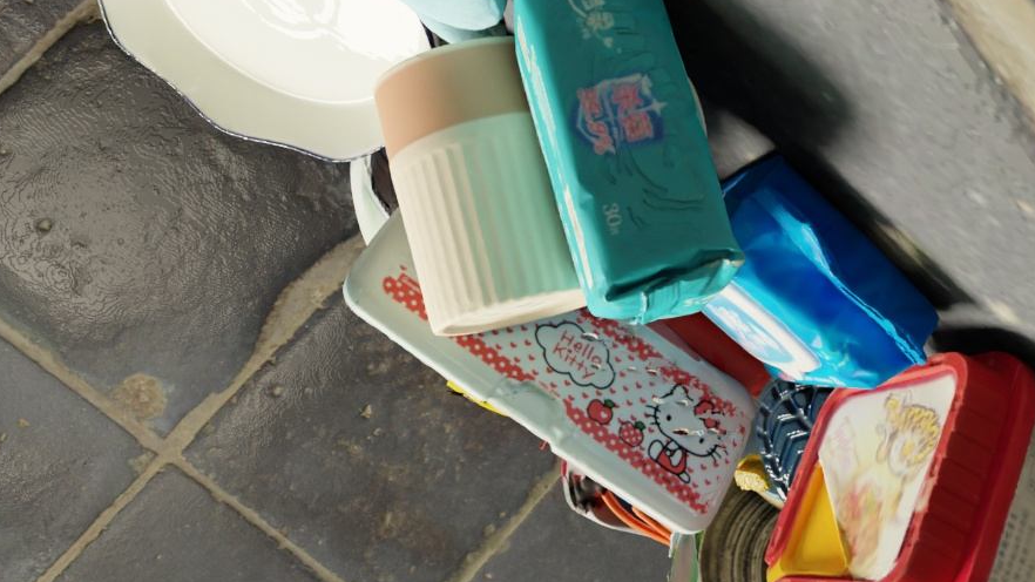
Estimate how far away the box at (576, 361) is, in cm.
52.4
